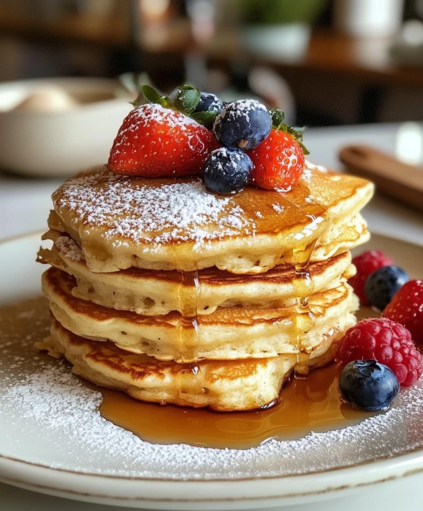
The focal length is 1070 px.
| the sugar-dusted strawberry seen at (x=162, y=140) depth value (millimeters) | 318 |
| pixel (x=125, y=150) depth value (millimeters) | 322 |
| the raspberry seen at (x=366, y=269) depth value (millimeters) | 384 |
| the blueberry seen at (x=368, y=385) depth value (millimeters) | 295 |
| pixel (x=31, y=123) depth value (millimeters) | 512 |
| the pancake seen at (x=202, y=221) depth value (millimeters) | 299 |
